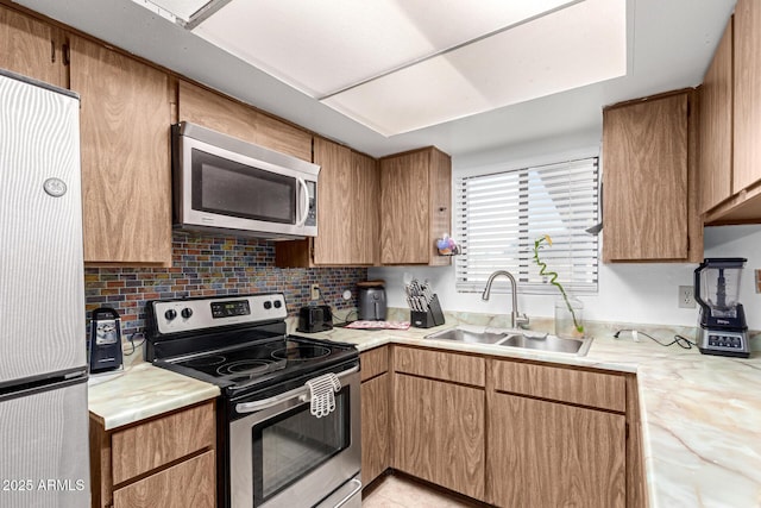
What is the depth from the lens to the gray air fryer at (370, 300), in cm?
284.0
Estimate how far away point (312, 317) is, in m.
2.400
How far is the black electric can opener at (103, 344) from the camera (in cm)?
149.9
